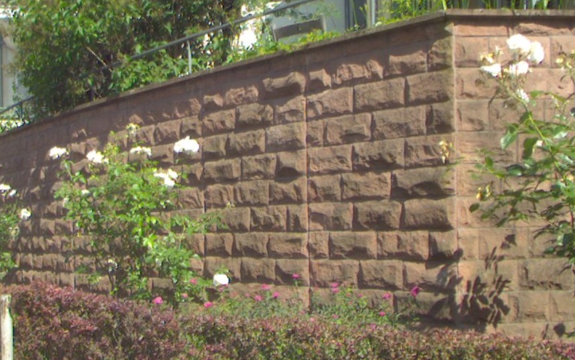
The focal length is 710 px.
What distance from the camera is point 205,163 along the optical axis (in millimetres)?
5579

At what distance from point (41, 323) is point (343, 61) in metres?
2.54

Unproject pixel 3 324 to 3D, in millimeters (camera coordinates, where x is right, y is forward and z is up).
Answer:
(-2001, 4744, -971)

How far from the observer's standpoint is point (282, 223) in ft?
16.7

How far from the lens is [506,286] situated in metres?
4.42

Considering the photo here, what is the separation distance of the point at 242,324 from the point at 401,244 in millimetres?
1133

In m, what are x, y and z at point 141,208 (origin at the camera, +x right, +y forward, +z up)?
(-0.99, 4.78, -0.18)

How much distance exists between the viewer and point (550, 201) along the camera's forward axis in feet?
12.8

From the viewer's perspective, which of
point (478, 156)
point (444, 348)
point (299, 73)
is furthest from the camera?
point (299, 73)

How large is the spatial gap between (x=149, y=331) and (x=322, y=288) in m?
1.51

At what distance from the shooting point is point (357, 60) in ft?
15.8

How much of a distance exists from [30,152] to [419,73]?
4.82 m

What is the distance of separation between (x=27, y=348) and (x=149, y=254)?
1.11m

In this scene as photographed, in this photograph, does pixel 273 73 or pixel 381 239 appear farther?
pixel 273 73

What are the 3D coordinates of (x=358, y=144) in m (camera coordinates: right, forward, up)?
(0.44, 4.77, 0.21)

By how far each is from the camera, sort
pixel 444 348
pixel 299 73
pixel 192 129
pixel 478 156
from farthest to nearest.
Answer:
pixel 192 129 → pixel 299 73 → pixel 478 156 → pixel 444 348

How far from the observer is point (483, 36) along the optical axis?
14.8 ft

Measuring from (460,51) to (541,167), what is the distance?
997 mm

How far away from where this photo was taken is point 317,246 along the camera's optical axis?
4920mm

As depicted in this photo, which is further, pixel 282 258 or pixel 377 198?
pixel 282 258

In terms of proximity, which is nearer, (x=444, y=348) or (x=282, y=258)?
(x=444, y=348)

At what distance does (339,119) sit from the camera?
487 cm

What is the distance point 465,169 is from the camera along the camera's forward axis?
4.37m
